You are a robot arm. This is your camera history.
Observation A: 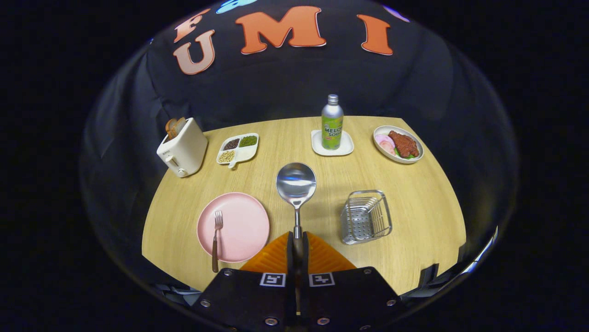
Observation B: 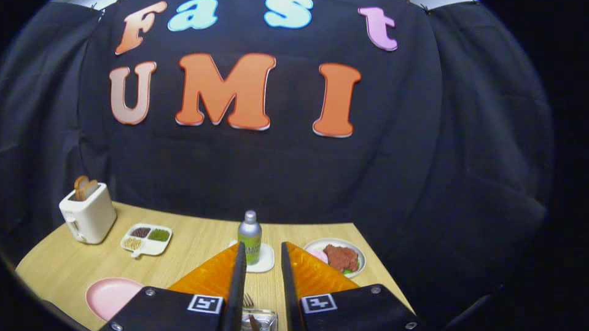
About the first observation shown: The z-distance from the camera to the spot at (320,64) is eighteen inches.
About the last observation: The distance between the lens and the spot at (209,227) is twenty-five inches.
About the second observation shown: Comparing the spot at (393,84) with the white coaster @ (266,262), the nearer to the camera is the white coaster @ (266,262).
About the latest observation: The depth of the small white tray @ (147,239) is eighteen inches.
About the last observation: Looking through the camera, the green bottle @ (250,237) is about eighteen inches away.
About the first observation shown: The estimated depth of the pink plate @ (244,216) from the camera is fourteen inches.
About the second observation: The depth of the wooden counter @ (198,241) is twenty-two inches.
